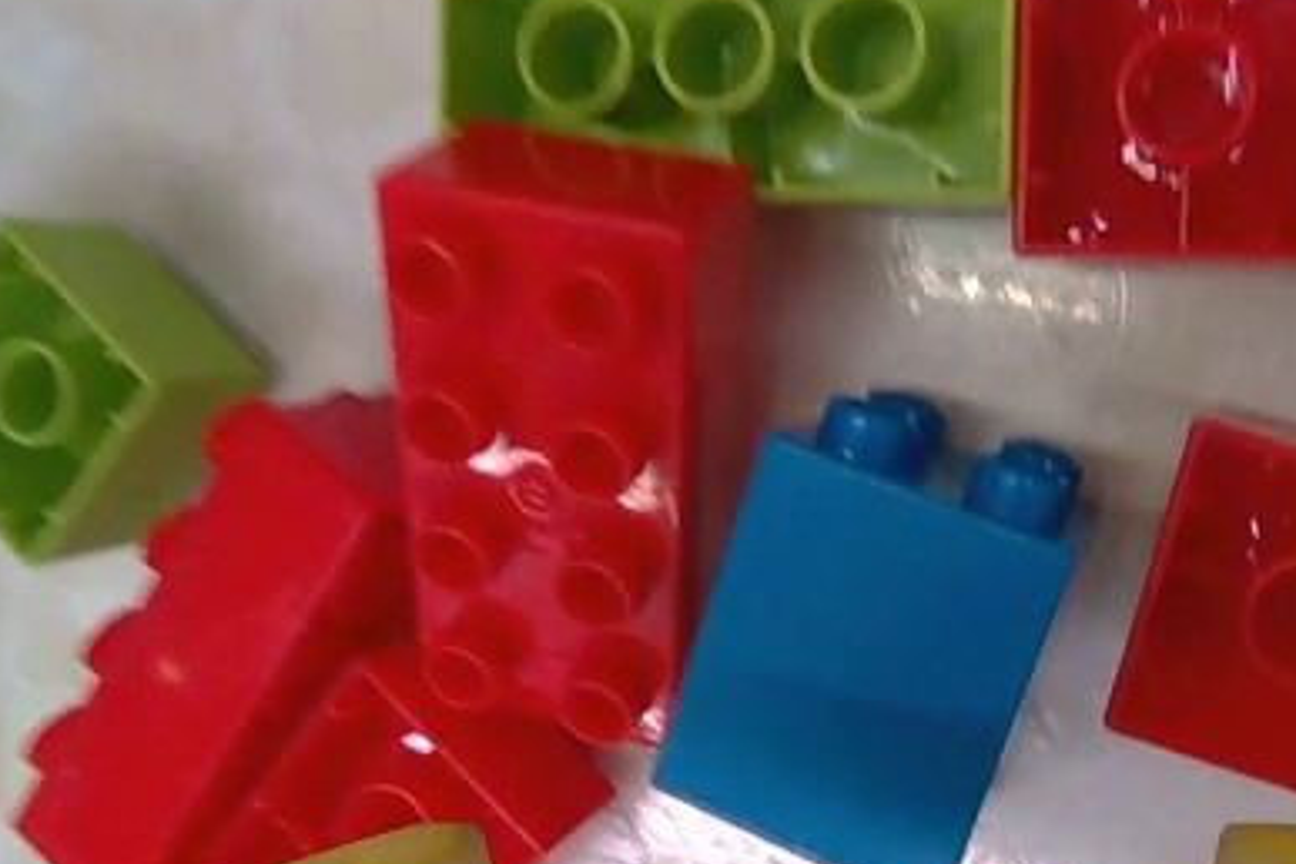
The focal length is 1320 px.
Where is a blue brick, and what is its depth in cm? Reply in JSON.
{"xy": [862, 664], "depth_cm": 12.6}
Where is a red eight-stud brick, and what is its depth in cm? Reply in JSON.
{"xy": [560, 463], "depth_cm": 13.0}
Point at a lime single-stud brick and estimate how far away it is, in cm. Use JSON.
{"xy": [41, 380], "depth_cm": 16.7}
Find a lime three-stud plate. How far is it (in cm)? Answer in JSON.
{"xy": [728, 35], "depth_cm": 14.2}
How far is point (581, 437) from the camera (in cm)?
13.0
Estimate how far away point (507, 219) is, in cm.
12.3
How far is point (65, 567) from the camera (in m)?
0.191
